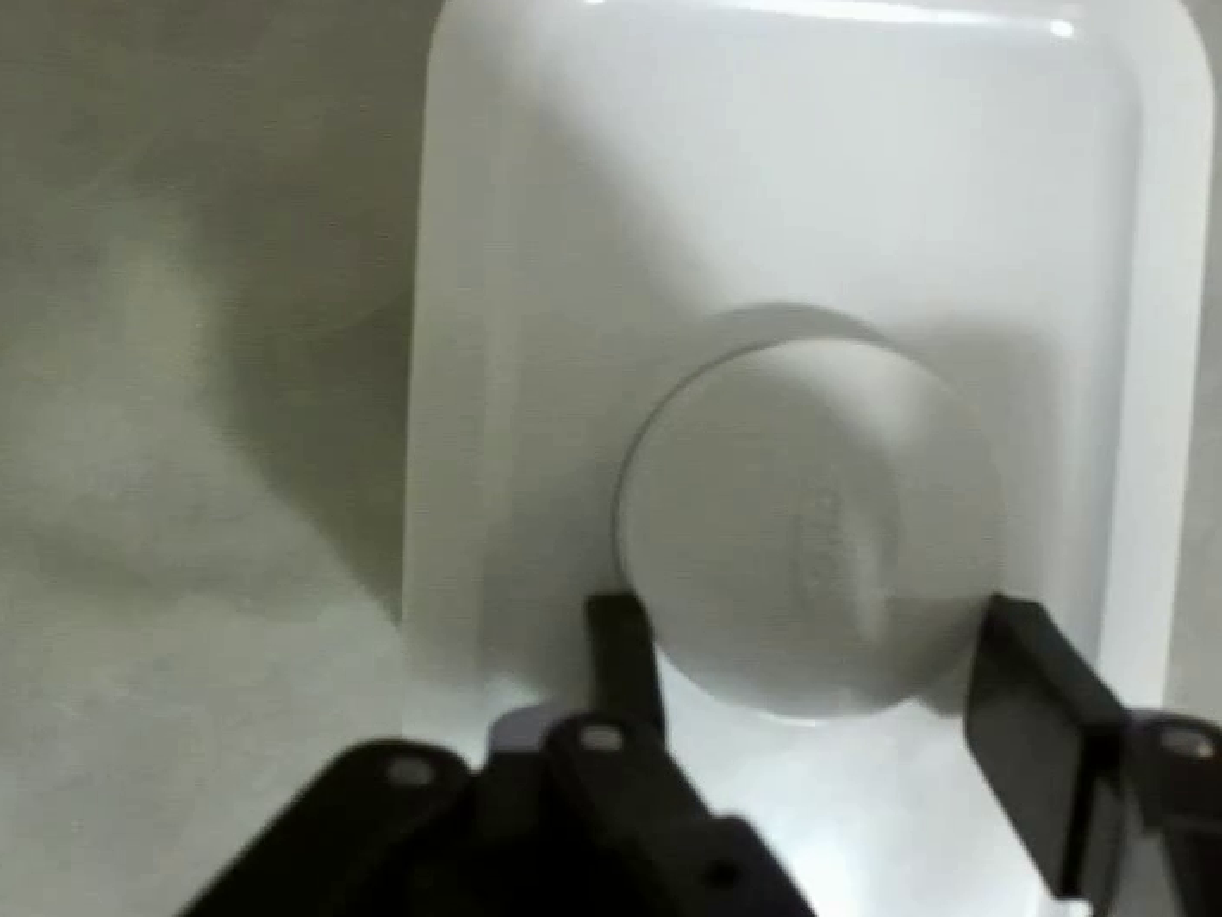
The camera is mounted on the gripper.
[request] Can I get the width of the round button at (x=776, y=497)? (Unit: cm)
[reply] about 4.8 cm
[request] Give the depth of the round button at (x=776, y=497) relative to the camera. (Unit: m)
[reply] about 0.162 m
